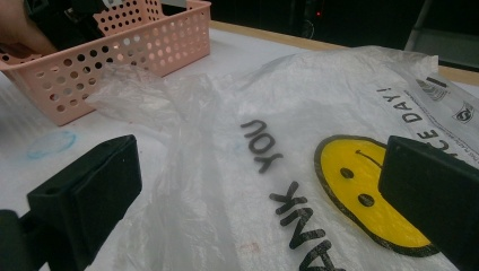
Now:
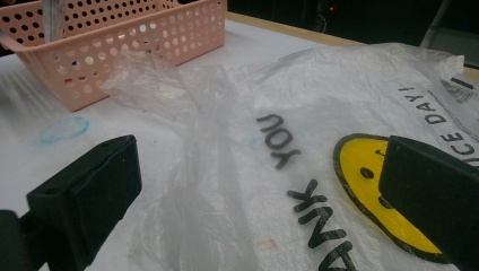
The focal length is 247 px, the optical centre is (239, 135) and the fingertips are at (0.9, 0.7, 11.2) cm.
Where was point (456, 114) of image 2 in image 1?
[432, 112]
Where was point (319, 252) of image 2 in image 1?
[299, 252]
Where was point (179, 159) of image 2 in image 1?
[163, 168]
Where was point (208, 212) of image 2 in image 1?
[191, 219]
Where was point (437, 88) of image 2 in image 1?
[413, 88]
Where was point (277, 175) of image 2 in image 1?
[260, 179]
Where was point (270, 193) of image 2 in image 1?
[253, 197]
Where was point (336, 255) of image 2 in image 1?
[315, 254]
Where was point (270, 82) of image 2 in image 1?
[253, 89]
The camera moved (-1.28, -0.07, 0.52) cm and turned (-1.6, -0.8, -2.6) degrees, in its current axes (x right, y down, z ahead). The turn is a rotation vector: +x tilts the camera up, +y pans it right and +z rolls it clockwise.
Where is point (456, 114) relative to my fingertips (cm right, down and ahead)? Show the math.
Same point in image 1: (432, 112)
Lens distortion: small
With the camera's turn undone = (432, 112) rotated by (1.6, 0.8, 2.6) degrees = (439, 114)
Parallax in x = 439 - 456 = -17 px
Pixels from centre = 439 - 239 = 200 px
Depth = (focal length * move right - pixels from centre * move ahead) / parallax = (247 * (-1.28) - 200 * 0.52) / (-17) = (-316.16 - 104) / (-17) = -420.16 / (-17) = 24.7 cm
Right of the camera ≈ 22.1 cm
Down from the camera ≈ -2.1 cm
Offset = (right, down, depth) - fingertips = (22.1, -2.1, 24.7) - (0.9, 0.7, 11.2) = (21.2, -2.8, 13.5) cm
Is that point where the fingertips would close? no
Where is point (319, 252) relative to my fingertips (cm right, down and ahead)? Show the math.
Same point in image 1: (299, 252)
Lens distortion: small
With the camera's turn undone = (299, 252) rotated by (1.6, 0.8, 2.6) degrees = (297, 247)
Parallax in x = 297 - 319 = -22 px
Pixels from centre = 297 - 239 = 58 px
Depth = (focal length * move right - pixels from centre * move ahead) / parallax = (247 * (-1.28) - 58 * 0.52) / (-22) = (-316.16 - 30.16) / (-22) = -346.32 / (-22) = 15.7 cm
Right of the camera = (x - centre x) * depth / focal length = (319 - 239) * 15.7 / 247 = 5.1 cm
Down from the camera = (y - centre y) * depth / focal length = (252 - 135) * 15.7 / 247 = 7.4 cm
Offset = (right, down, depth) - fingertips = (5.1, 7.4, 15.7) - (0.9, 0.7, 11.2) = (4.2, 6.7, 4.5) cm
Is that point where the fingertips would close? no
